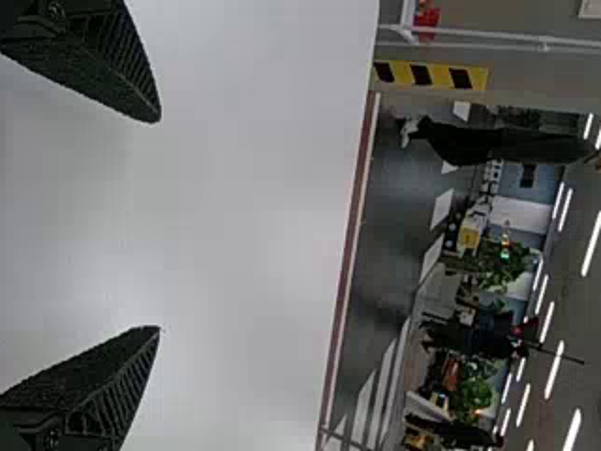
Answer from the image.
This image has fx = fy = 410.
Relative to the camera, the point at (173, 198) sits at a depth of 26 centimetres.
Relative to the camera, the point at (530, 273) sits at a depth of 873 centimetres.
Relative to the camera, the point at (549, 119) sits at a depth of 1096 centimetres.
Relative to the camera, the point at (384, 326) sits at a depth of 479 centimetres.
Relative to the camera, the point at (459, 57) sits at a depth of 185 centimetres.
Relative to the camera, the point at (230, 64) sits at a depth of 28 centimetres.
